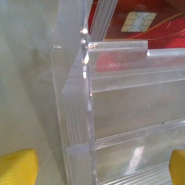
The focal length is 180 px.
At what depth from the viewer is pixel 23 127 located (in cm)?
9.9

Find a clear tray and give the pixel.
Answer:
(78,120)

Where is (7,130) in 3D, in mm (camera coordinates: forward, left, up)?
(96, 46, -20)

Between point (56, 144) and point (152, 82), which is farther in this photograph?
point (152, 82)

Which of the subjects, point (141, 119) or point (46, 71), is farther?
point (141, 119)

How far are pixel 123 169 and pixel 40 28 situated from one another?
105 millimetres

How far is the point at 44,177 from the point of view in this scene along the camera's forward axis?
0.339 ft

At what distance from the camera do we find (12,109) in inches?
3.82

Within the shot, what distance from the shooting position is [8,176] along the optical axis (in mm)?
69

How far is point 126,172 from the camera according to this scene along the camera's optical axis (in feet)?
0.398

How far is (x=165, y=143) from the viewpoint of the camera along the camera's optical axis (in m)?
0.132

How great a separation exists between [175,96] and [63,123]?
3.45 inches

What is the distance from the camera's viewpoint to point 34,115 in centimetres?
10.1

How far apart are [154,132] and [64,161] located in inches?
2.65

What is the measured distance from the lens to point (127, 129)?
12.0 centimetres

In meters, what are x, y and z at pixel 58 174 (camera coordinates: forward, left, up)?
(0.106, 0.020, -0.049)

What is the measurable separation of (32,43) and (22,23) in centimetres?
1.1
